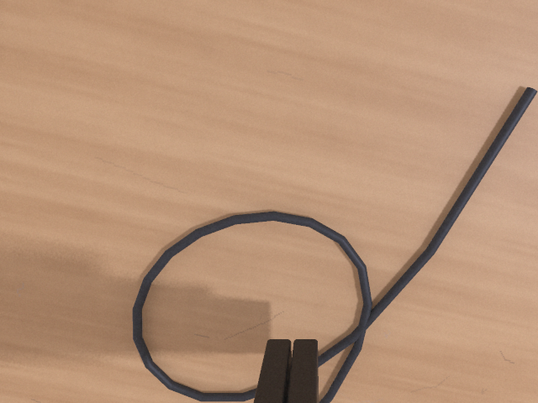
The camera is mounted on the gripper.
From the camera, how far is pixel (329,196) (cm)? Number only.
Answer: 12.7
From the camera, how far is pixel (74,118) (cm)? Number only.
Answer: 12.0
From the camera, how far is pixel (173,317) (cm)? Number only.
Answer: 14.2
Tell me how to nudge the arm so it's aiming right at pixel (329,196). (in cm)
Answer: right 1.2 and up 5.4
